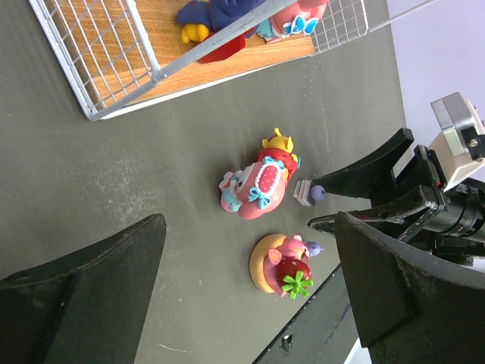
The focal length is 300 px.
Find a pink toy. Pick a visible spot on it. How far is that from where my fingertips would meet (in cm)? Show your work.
Where the fingertips would meet: at (248, 220), depth ≈ 14.9 cm
Pink toy: at (253, 191), depth ≈ 22.1 cm
Ahead = object depth - fingertip depth = 22.1 - 14.9 = 7.2 cm
Right of the fingertips ≈ 0.4 cm
Down from the fingertips ≈ -1.2 cm
Total distance = √(ahead² + right² + down²) = √(7.2² + 0.4² + (-1.2)²) = 7.3 cm
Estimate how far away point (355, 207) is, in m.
0.467
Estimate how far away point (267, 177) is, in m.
0.227
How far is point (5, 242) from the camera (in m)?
0.150
